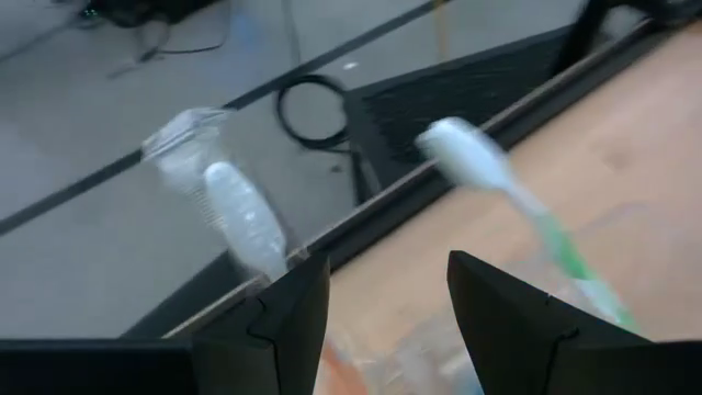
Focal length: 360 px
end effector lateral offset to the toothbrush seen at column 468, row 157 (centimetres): right 2.5
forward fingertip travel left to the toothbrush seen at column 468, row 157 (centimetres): 1.1
